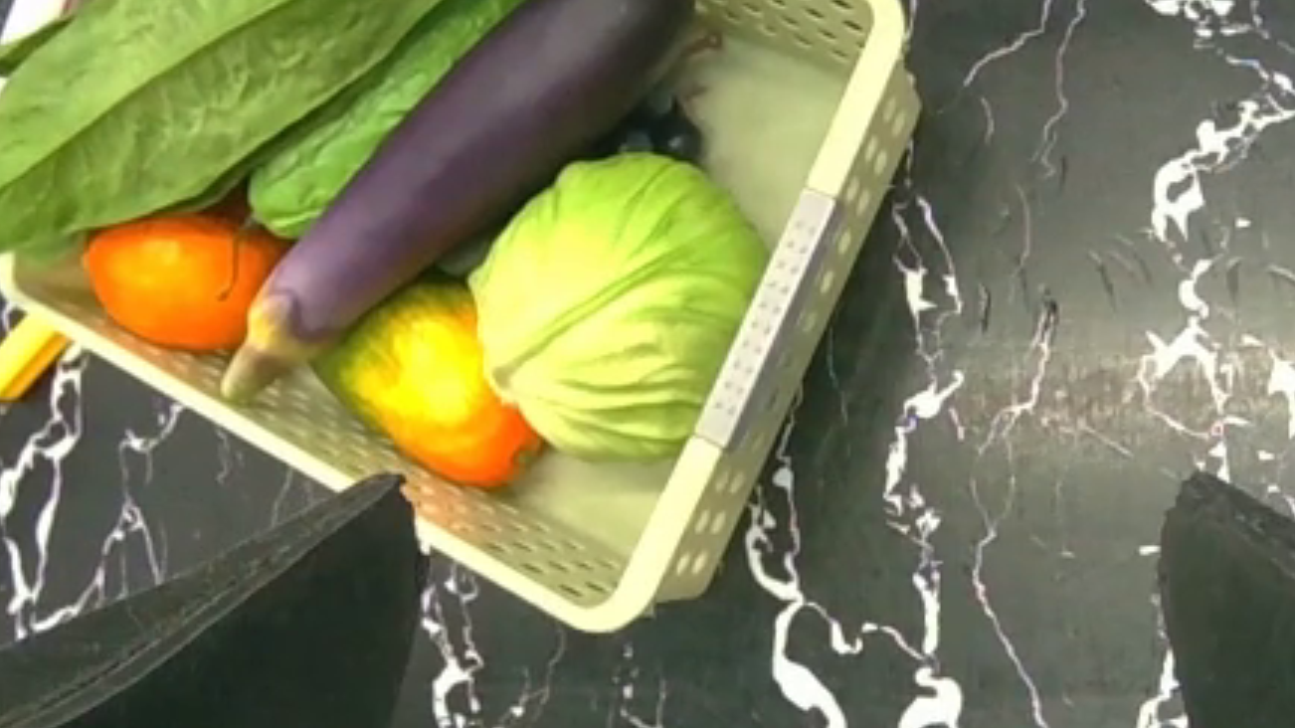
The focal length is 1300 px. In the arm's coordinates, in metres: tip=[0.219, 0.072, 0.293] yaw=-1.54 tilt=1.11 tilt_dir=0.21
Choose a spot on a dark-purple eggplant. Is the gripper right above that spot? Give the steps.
Dark-purple eggplant: at (532, 96)
Spot straight below the gripper: (1088, 565)
Offset right in the picture ~ -0.156 m
Offset up in the picture ~ 0.146 m
Picture right, in the arm's axes = (cos(yaw), sin(yaw)) = (cos(-1.54), sin(-1.54)) = (0.031, -1.000)
Picture up, in the arm's axes = (-sin(yaw), cos(yaw)) = (1.000, 0.031)
Move = offset right * picture right + offset up * picture up = -0.156 * (0.031, -1.000) + 0.146 * (1.000, 0.031) = (0.141, 0.161) m
Goal = tip + move = (0.219, 0.072) + (0.141, 0.161) = (0.360, 0.233) m
Length of the move = sqrt(0.141**2 + 0.161**2) = 0.214 m
Lined up (within 0.02 m)? 0.214 >= 0.02, so no
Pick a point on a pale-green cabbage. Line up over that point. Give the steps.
Pale-green cabbage: at (619, 273)
Spot straight below the gripper: (1088, 565)
Offset right in the picture ~ -0.125 m
Offset up in the picture ~ 0.086 m
Picture right, in the arm's axes = (cos(yaw), sin(yaw)) = (cos(-1.54), sin(-1.54)) = (0.031, -1.000)
Picture up, in the arm's axes = (-sin(yaw), cos(yaw)) = (1.000, 0.031)
Move = offset right * picture right + offset up * picture up = -0.125 * (0.031, -1.000) + 0.086 * (1.000, 0.031) = (0.082, 0.128) m
Goal = tip + move = (0.219, 0.072) + (0.082, 0.128) = (0.301, 0.200) m
Length of the move = sqrt(0.082**2 + 0.128**2) = 0.152 m
Lined up already (within 0.02 m)? 0.152 >= 0.02, so no
